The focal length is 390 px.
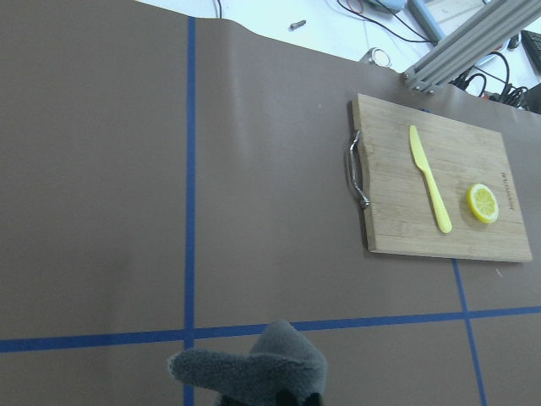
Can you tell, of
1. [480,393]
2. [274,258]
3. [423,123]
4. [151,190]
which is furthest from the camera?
[423,123]

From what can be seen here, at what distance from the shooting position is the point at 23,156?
377 millimetres

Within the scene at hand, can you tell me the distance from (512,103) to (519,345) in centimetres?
57.8

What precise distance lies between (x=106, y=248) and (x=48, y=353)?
10.2 centimetres

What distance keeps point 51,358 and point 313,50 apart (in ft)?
1.693

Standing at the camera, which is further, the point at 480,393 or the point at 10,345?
the point at 480,393

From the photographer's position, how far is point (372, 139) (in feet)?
1.872

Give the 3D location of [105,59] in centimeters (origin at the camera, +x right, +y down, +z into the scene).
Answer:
(-18.9, -16.6, 44.8)

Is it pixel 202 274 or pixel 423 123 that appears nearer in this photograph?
pixel 202 274

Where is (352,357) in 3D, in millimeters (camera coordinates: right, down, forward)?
(95, 178, 460)

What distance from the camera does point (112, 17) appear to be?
0.469 meters

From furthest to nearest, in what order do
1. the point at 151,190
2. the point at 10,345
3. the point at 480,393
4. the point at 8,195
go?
1. the point at 480,393
2. the point at 151,190
3. the point at 8,195
4. the point at 10,345

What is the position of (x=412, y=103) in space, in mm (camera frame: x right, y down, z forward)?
(236, -170, 657)

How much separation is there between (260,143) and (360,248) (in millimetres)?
189

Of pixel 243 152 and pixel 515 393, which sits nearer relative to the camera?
pixel 243 152

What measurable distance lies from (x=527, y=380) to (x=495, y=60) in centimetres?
81.6

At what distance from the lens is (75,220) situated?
37.9 cm

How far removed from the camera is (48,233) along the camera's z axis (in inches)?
14.38

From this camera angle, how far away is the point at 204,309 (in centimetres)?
40.5

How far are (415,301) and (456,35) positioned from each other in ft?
1.280

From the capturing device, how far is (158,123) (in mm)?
450

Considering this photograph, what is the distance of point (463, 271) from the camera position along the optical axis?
0.586m

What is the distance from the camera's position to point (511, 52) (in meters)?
1.090
